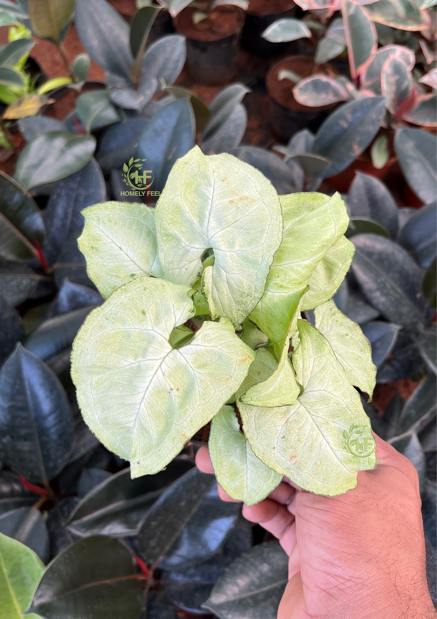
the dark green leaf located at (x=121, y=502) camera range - 49 cm
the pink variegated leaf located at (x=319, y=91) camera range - 79 cm
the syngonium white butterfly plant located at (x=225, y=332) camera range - 29 cm
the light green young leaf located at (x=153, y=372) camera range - 29 cm
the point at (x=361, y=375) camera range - 35 cm
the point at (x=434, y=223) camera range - 62 cm
